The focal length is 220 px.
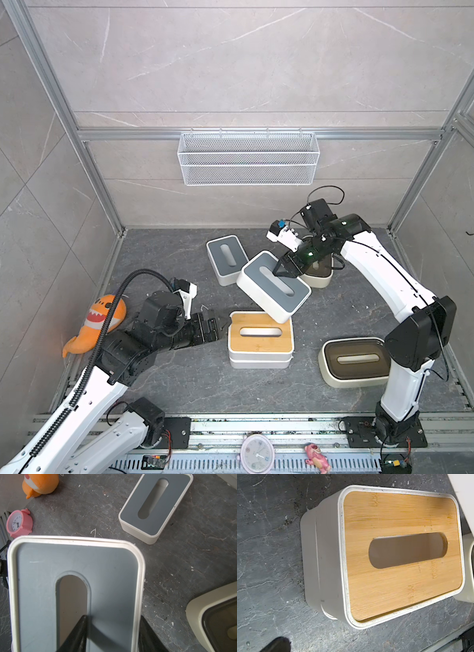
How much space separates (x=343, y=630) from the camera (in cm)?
33.5

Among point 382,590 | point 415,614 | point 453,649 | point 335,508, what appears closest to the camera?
point 335,508

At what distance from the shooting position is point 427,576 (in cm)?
25.3

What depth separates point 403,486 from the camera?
38.0cm

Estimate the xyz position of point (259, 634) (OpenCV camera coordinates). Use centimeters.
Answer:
(-10.1, 7.0, 28.7)

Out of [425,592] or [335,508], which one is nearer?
[335,508]

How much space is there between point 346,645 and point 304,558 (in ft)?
0.421

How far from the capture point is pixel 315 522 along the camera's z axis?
24.9cm

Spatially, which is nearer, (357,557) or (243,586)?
(357,557)

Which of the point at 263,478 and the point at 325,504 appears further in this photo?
the point at 263,478

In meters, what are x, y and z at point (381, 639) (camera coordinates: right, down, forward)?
(0.043, 0.107, 0.364)

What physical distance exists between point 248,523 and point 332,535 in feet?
0.392

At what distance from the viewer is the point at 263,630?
0.289 meters

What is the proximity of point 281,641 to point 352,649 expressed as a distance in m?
0.253

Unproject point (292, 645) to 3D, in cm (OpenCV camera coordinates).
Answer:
(-7.0, 8.8, 30.4)

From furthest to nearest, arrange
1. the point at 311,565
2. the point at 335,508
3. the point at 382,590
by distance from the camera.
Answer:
the point at 311,565, the point at 382,590, the point at 335,508

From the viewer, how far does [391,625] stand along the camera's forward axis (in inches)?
14.70

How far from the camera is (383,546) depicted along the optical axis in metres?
0.225

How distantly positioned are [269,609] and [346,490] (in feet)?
0.542

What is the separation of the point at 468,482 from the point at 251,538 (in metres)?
0.239

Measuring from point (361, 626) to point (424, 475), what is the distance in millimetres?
313

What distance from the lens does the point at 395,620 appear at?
37.8 cm

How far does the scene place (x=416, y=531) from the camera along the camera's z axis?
24.5 cm
